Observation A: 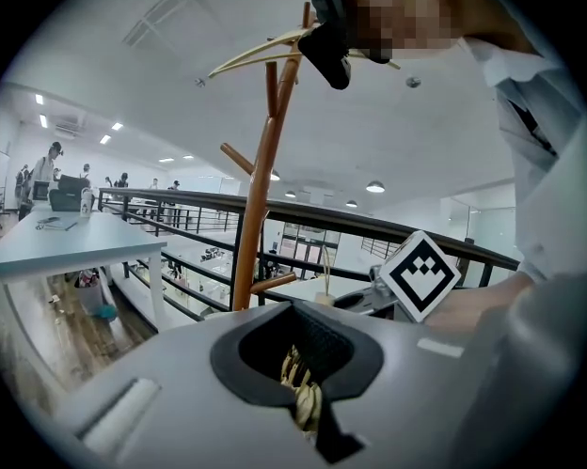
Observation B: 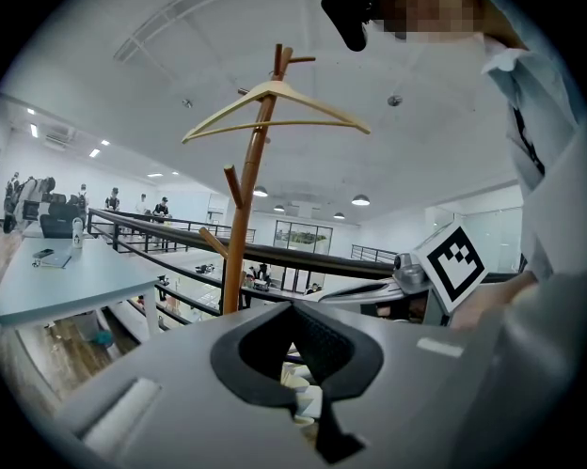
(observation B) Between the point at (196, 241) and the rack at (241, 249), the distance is 0.55 meters.
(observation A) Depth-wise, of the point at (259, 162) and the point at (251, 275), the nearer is the point at (259, 162).
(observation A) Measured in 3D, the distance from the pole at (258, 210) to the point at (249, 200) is 0.02 meters.
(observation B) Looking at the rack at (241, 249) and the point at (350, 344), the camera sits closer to the point at (350, 344).
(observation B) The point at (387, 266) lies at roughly 0.52 meters from the camera.
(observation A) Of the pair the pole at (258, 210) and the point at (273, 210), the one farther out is the point at (273, 210).
